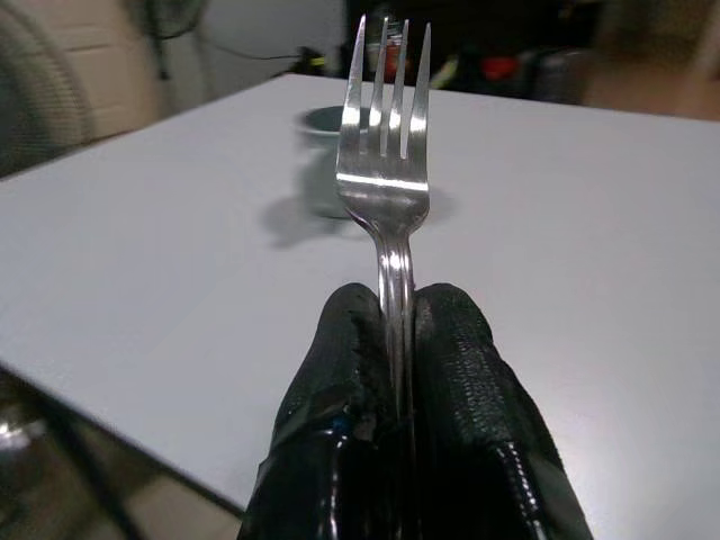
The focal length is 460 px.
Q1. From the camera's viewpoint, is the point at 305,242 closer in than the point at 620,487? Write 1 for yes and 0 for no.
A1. 0

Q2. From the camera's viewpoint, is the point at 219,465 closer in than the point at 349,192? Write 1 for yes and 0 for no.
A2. 0

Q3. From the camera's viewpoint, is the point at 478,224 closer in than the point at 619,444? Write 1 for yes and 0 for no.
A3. 0

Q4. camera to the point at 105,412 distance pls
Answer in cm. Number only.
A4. 23.7

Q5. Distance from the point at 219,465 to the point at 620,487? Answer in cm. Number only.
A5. 17.5

